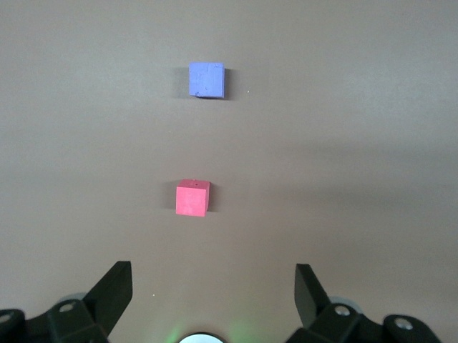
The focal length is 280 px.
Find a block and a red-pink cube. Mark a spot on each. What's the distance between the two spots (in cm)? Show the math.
Block: pixel (205, 74), depth ≈ 50.4 cm
Red-pink cube: pixel (193, 192), depth ≈ 56.0 cm
Offset in the image plane ≈ 22.1 cm
Depth offset = 56.0 - 50.4 = 5.6 cm
Distance = √(offset in the image plane² + depth offset²) = √(22.1² + 5.6²) = 22.8 cm
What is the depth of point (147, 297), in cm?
68.6
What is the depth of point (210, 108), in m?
0.574
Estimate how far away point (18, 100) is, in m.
0.586
